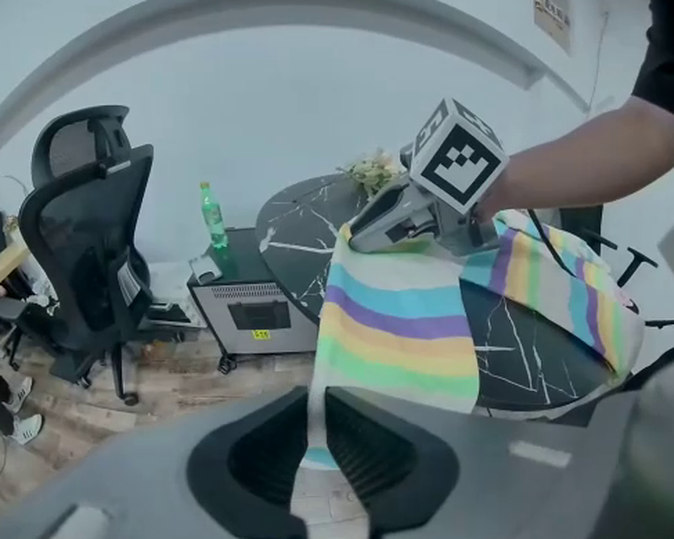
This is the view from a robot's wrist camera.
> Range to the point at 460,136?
13.8 cm from the camera.
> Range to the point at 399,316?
18.9 cm from the camera.
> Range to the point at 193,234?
96.1 cm from the camera.
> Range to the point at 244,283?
58.3 cm from the camera.
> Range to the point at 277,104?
73.4 cm from the camera.
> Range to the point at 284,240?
30.3 cm from the camera.
